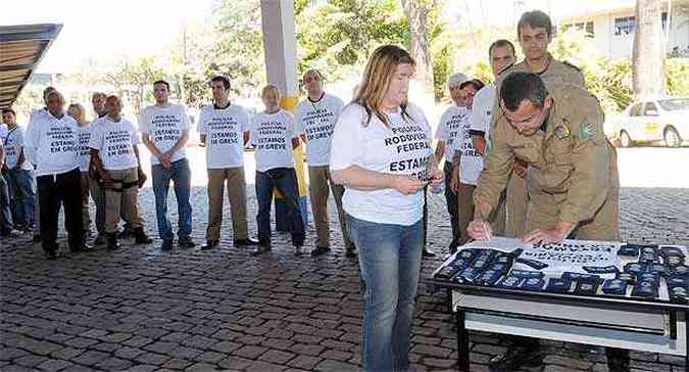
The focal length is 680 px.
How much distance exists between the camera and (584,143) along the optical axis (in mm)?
3385

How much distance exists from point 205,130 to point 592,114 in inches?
194

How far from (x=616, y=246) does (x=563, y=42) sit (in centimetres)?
2132

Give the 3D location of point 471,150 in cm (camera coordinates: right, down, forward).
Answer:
(103, -29, 557)

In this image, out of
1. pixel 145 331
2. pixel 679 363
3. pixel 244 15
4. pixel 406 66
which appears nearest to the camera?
pixel 406 66

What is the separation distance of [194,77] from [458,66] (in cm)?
1992

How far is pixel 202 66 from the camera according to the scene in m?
41.9

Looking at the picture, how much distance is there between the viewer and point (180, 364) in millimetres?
4223

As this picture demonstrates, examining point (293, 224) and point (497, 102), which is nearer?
point (497, 102)

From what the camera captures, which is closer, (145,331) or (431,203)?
(145,331)

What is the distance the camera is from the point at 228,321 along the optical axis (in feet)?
16.5

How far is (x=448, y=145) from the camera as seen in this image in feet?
21.0

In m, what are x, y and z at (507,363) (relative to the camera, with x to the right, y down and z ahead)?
(0.91, 0.99, 3.81)

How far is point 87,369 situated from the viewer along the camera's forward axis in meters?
4.23

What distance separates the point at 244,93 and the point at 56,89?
32.2 meters

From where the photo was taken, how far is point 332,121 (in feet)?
22.4

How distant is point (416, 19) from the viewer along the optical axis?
1983 centimetres

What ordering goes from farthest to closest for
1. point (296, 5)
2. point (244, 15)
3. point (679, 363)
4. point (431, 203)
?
point (244, 15)
point (296, 5)
point (431, 203)
point (679, 363)

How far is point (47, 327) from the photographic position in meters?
5.17

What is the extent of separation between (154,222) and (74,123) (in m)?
2.59

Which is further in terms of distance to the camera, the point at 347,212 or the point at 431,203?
the point at 431,203

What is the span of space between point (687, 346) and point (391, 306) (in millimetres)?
1310

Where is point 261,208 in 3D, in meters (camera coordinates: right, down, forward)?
(-0.86, 0.24, 7.10)
